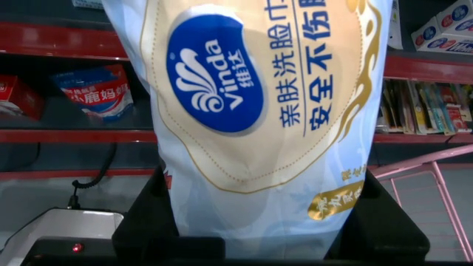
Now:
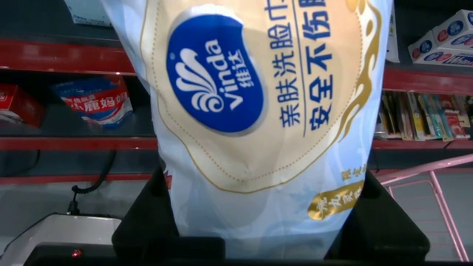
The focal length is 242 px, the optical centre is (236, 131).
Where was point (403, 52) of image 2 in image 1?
[406, 39]
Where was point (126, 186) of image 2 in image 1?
[126, 181]
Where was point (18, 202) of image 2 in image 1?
[19, 197]
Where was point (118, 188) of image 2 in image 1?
[119, 183]
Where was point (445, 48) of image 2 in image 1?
[449, 34]
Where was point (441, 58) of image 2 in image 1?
[445, 45]
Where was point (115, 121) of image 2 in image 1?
[116, 114]
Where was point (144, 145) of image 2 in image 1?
[145, 138]
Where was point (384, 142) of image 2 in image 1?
[385, 136]
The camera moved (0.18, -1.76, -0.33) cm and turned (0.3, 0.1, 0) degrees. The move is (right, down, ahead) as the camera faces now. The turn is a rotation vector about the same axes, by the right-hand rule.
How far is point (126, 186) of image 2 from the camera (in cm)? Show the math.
In image 1: (126, 181)
Lens distortion: small
Corrected for the turn = (126, 181) rotated by (-0.3, -0.1, 0) degrees = (125, 182)
Disparity in y = 182 - 186 = -4 px, too small to triangulate
Depth by eye ≈ 105.4 cm
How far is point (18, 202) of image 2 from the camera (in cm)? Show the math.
In image 1: (19, 197)
Lens distortion: small
Corrected for the turn = (19, 197) rotated by (-0.3, -0.1, 0) degrees = (18, 198)
Disparity in y = 198 - 202 = -4 px, too small to triangulate
Depth by eye ≈ 97.5 cm
